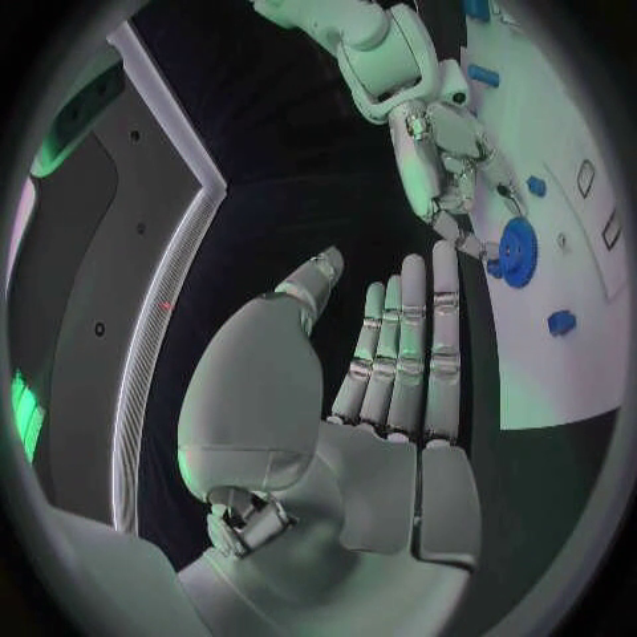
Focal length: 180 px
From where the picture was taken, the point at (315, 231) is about 81.0 cm away.
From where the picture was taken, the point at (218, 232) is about 112.3 cm away.
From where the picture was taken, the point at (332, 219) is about 79.3 cm away.
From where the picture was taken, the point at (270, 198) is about 100.6 cm away.
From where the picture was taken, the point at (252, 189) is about 111.9 cm away.
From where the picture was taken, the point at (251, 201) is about 107.5 cm away.
